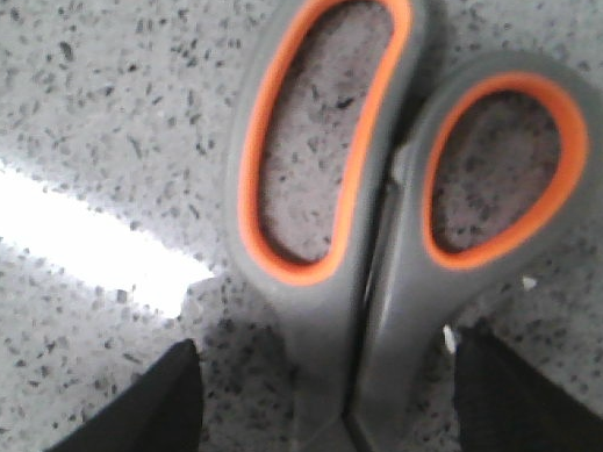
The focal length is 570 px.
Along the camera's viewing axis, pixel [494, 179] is one hundred twenty-eight millimetres out.
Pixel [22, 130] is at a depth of one hundred thirty millimetres.
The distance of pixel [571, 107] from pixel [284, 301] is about seventy-two millimetres.
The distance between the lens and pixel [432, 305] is one hundred twenty millimetres.
